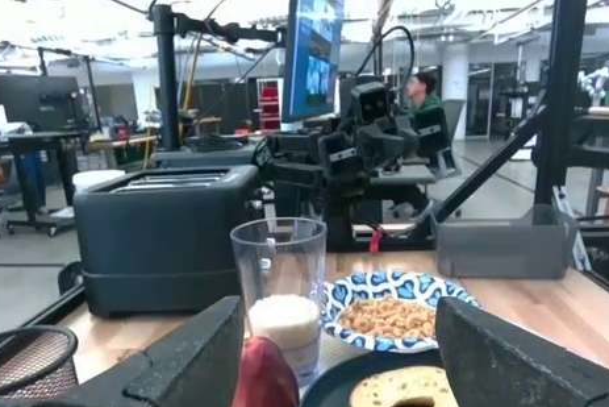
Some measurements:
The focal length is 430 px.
[INFO] Image vertical correction to aim the jaws at the red apple: down
[INFO] fingertip-to-blue-and-white bowl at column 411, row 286 distance: 0.450 m
[INFO] the red apple observed depth: 0.318 m
[INFO] the red apple L/R of the gripper: left
